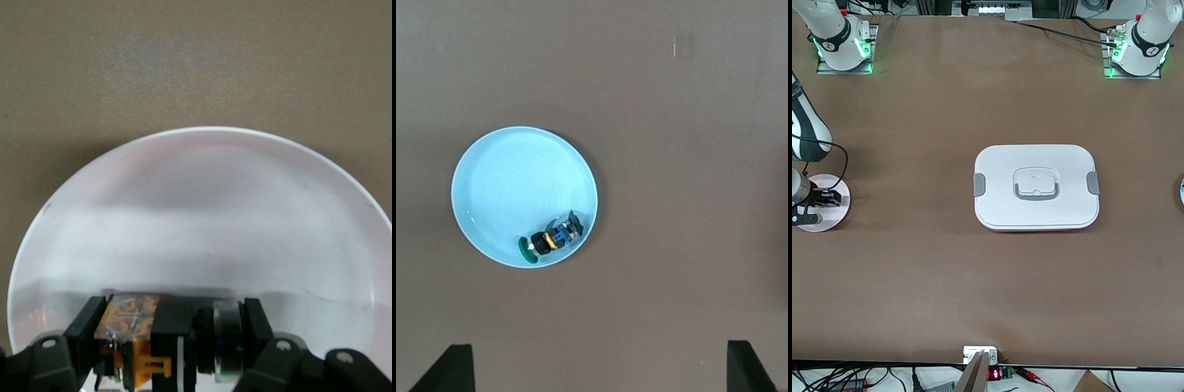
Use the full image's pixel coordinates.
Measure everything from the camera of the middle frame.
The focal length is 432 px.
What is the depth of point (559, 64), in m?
0.53
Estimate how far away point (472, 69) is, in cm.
52.8
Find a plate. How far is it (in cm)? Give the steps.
Location: (511, 188)
Edges: (450, 197), (598, 197)
Apparent span = 598 - 450 = 148 px
Real span ≈ 18.8 cm
Distance from the camera = focal length * real span / apparent span = 432 * 18.8 / 148 = 54.9 cm
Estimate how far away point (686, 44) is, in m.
0.52
